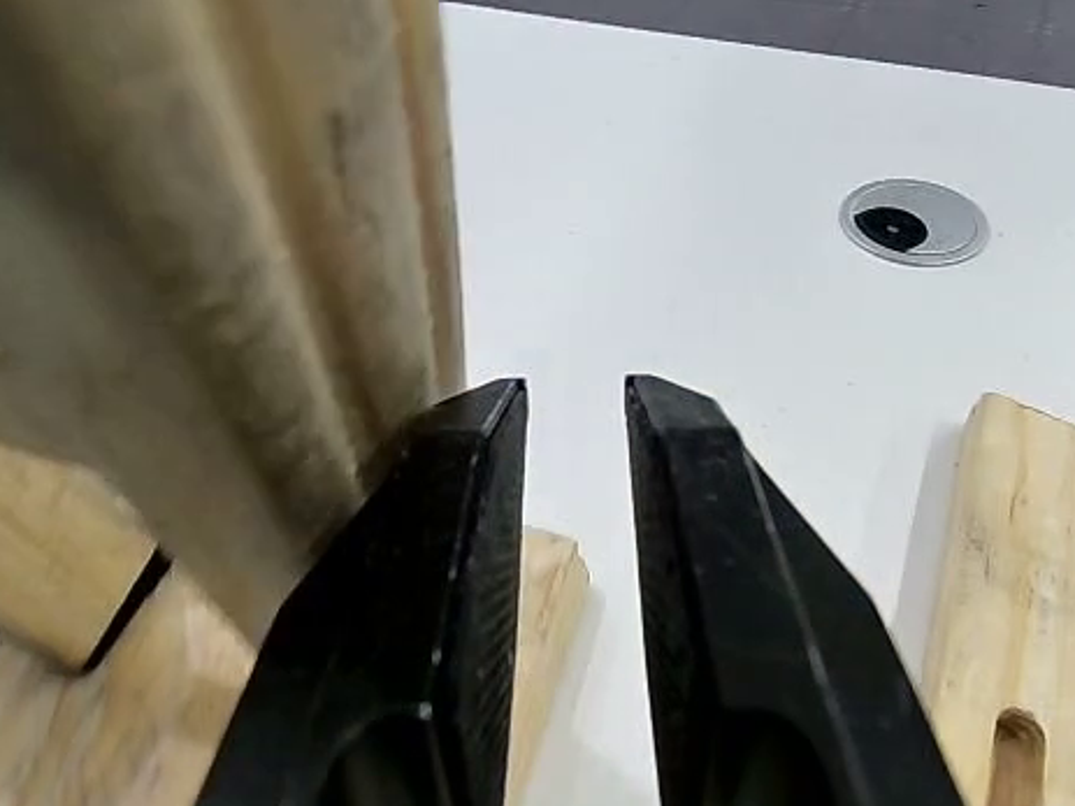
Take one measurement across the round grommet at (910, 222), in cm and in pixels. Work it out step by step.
Physical size ≈ 5.8 cm
Opposite edges: (841, 222), (985, 222)
Size in pixels = 985 - 841 = 144 px
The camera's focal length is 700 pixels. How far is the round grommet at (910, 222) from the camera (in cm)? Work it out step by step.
Depth = focal length · physical size / size in pixels = 700 · 5.8 / 144 = 28.2 cm
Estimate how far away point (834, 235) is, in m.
0.298
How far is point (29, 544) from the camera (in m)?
0.151
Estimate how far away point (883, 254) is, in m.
0.288
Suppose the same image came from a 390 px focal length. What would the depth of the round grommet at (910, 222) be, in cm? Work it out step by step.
Depth = focal length · physical size / size in pixels = 390 · 5.8 / 144 = 15.7 cm
